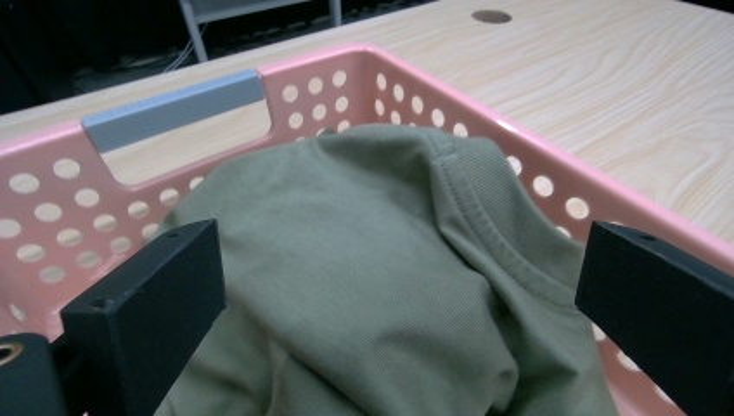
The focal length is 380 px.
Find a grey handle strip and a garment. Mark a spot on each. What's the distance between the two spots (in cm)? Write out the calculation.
Grey handle strip: at (173, 108), depth ≈ 17.1 cm
Garment: at (381, 267), depth ≈ 12.5 cm
Difference in the image plane ≈ 11.4 cm
Depth difference = 17.1 - 12.5 = 4.6 cm
Total distance = √(difference in the image plane² + depth difference²) = √(11.4² + 4.6²) = 12.3 cm
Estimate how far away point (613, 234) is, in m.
0.083
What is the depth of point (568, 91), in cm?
34.1
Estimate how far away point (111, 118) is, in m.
0.159
